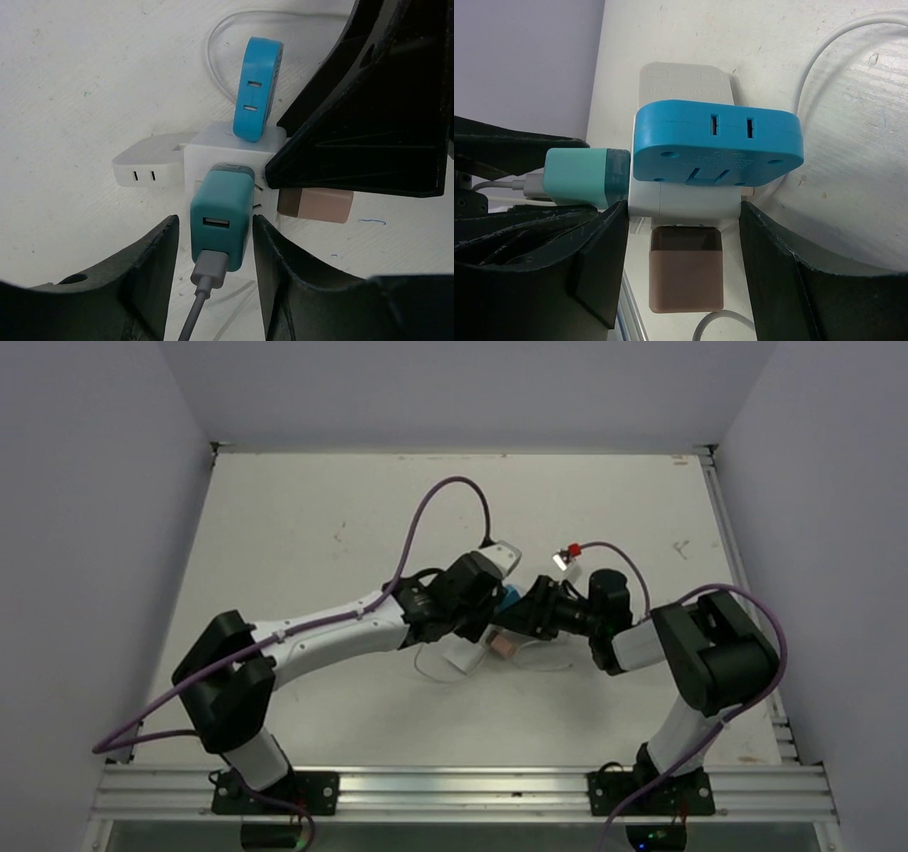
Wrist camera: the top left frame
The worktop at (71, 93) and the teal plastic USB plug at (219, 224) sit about 20.7 centimetres from each other.
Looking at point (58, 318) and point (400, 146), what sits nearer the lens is point (58, 318).
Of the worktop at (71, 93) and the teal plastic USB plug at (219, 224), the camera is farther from the worktop.
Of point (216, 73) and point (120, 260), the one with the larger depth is point (216, 73).
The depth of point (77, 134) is 24.9 centimetres.
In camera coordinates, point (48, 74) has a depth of 24.5 centimetres.
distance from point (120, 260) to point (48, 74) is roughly 23.5 centimetres
